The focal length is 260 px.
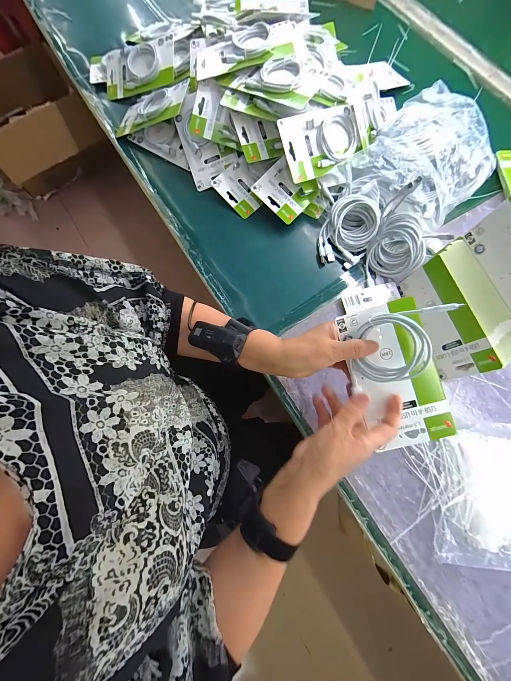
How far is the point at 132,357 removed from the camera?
0.242 meters

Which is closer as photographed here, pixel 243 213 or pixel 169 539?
pixel 169 539

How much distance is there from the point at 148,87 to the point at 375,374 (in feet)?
2.486

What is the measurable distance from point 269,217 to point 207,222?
12.6 centimetres

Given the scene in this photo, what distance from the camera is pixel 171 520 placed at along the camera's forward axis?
0.211m

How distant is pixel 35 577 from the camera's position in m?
0.137

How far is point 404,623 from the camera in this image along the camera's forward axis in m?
1.253

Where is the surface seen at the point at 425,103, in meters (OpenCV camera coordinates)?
(0.322, -0.449, 0.494)

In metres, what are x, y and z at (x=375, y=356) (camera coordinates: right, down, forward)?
(0.153, 0.021, 0.334)

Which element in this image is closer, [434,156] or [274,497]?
[274,497]

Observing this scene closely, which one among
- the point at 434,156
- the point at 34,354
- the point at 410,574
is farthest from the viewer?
the point at 434,156

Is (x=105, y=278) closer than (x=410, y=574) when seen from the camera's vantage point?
Yes

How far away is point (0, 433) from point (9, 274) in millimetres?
124

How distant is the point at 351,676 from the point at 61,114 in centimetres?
291.4

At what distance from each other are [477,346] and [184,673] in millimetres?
478

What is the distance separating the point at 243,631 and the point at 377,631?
1655 millimetres

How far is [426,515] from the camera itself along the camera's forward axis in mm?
376

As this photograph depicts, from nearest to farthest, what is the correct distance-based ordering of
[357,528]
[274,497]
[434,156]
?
1. [274,497]
2. [434,156]
3. [357,528]

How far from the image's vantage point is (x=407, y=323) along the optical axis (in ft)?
0.975

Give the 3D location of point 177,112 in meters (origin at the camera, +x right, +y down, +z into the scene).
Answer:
(-0.158, -0.461, 0.527)

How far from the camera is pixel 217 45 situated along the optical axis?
50.4 centimetres

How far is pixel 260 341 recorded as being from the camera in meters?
0.336

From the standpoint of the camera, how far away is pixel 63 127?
1210 mm
